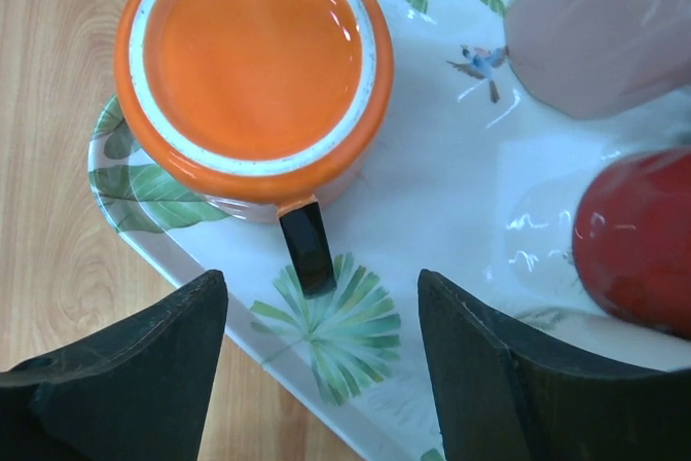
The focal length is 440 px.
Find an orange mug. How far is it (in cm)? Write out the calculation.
Location: (256, 65)
Opposite edges: (140, 142), (368, 142)
Apparent size = 368 - 140 = 228 px
Actual size ≈ 6.4 cm
Distance from the camera = focal length · actual size / apparent size = 440 · 6.4 / 228 = 12.4 cm
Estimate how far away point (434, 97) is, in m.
0.21
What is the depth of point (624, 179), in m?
0.20
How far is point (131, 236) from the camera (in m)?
0.19
